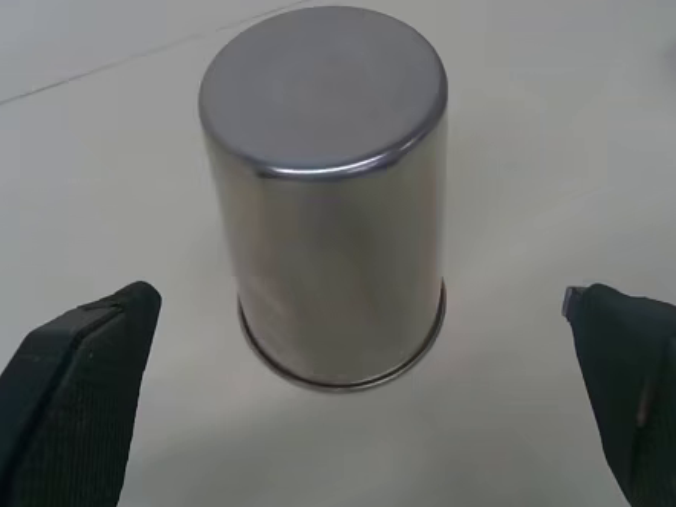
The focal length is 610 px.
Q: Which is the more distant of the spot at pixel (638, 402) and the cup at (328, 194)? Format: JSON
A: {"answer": "cup at (328, 194)"}
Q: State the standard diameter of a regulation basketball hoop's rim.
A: 18 inches (about 46 cm).
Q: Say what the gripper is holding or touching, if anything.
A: Nothing; its fingers are open.
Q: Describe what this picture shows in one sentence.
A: A shiny silver metal cup-like cylinder stands upside down on a pale surface, with a dark gripper finger on either side of the view.
